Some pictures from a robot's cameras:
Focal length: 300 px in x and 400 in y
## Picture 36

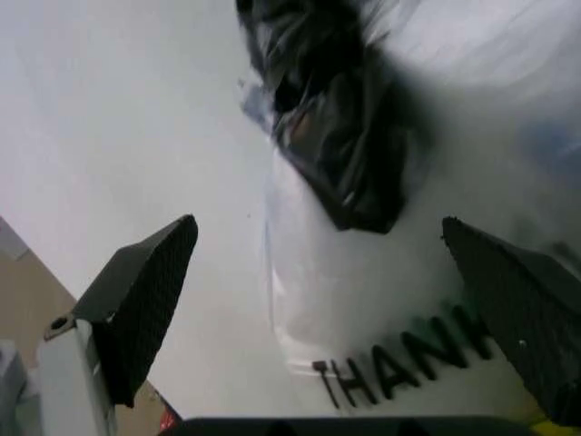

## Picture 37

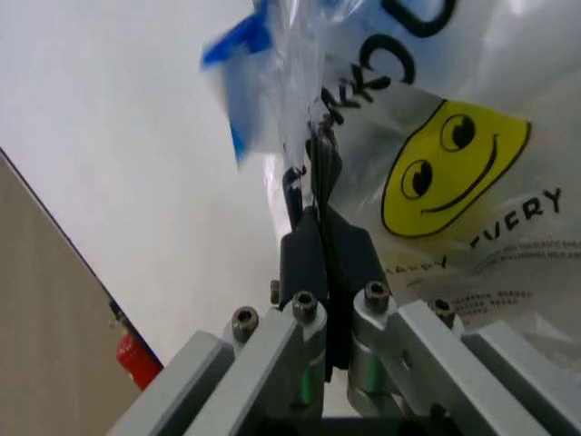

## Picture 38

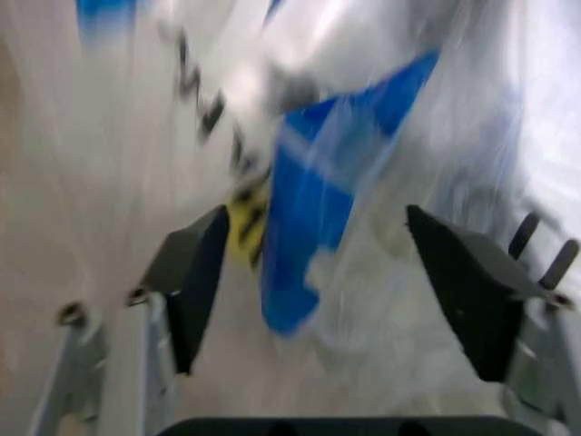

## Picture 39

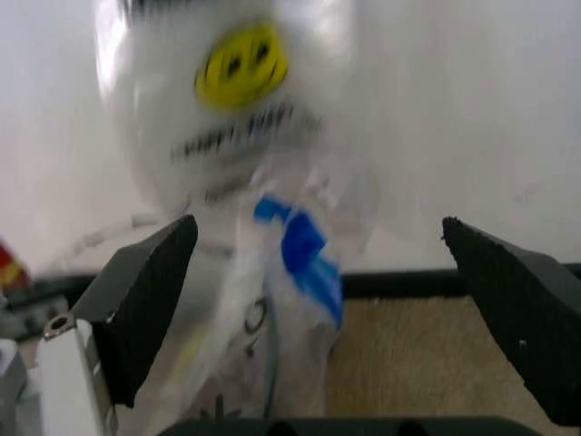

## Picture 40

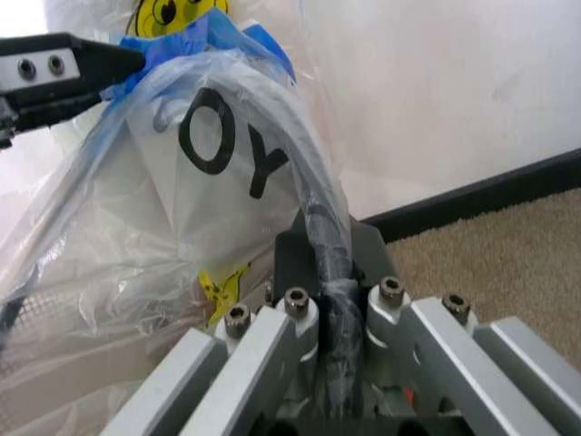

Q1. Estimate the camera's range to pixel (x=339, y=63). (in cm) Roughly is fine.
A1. approx. 36 centimeters

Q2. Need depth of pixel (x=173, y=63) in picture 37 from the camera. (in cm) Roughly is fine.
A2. approx. 39 centimeters

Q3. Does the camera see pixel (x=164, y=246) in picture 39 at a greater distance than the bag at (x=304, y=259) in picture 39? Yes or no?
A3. no

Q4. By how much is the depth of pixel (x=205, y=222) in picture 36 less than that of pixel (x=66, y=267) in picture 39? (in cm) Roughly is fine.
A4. 46 centimeters

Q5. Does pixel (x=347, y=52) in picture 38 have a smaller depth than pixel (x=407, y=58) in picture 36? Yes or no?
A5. no

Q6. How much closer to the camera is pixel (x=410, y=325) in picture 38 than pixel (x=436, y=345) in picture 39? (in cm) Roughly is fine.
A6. 25 centimeters

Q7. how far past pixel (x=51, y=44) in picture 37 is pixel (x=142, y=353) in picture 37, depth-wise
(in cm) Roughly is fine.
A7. approx. 35 centimeters

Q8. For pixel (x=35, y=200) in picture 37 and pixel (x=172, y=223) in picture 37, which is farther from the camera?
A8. pixel (x=35, y=200) in picture 37

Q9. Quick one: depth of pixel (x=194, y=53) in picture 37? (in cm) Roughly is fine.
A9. approx. 37 centimeters

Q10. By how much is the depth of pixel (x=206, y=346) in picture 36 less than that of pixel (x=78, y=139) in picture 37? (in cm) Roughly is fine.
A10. 12 centimeters

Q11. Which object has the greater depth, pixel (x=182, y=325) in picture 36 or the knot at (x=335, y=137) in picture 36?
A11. pixel (x=182, y=325) in picture 36

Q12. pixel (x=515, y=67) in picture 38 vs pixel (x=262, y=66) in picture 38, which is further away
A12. pixel (x=262, y=66) in picture 38

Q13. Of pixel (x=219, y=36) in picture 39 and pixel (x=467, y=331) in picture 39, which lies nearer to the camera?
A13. pixel (x=219, y=36) in picture 39

